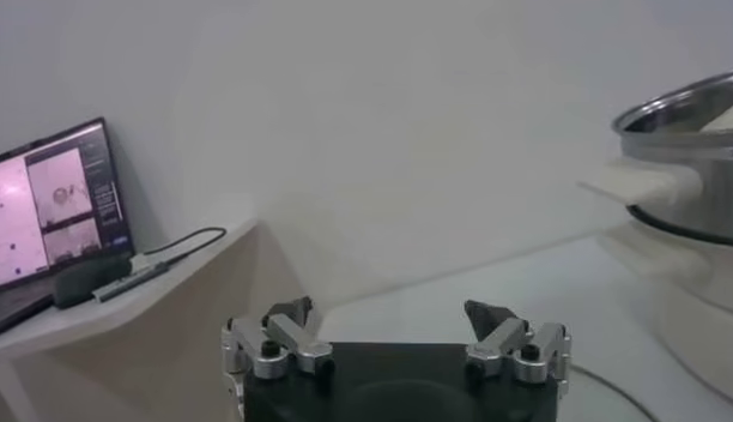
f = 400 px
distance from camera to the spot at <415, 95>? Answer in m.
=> ~0.64 m
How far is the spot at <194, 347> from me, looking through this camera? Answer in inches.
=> ~32 in
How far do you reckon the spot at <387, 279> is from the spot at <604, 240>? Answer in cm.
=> ~41 cm
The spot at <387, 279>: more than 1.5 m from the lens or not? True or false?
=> false
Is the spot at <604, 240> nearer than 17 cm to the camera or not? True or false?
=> false
